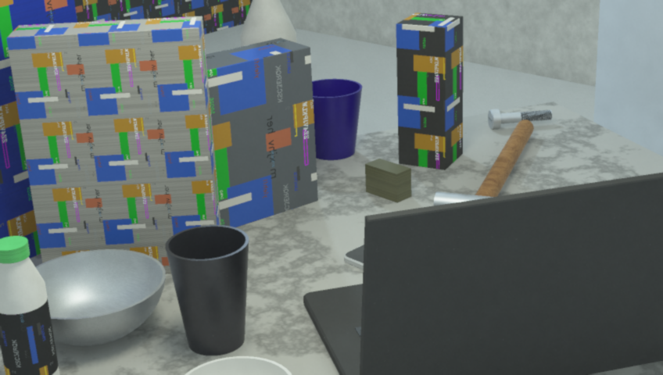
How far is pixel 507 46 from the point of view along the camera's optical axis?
478.7cm

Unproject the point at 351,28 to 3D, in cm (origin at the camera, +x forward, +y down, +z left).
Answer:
(542.1, -80.2, -10.1)

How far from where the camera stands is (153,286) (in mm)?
1117

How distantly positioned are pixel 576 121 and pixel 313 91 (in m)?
0.407

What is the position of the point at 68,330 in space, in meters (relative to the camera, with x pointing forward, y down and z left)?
(1.020, 0.135, 0.249)

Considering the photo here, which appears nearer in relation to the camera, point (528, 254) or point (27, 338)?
point (528, 254)

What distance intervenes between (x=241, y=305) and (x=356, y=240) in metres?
0.270

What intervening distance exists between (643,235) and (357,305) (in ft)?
1.036

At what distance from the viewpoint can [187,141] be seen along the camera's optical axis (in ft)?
3.775

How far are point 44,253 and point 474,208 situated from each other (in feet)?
1.839

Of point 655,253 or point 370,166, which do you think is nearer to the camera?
point 655,253

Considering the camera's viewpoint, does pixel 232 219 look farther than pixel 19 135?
Yes

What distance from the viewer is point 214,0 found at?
18.567 ft

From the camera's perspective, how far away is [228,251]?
1.063 meters

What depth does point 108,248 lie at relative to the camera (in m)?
1.194

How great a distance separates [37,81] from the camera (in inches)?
44.07

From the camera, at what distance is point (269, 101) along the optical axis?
1.296 metres
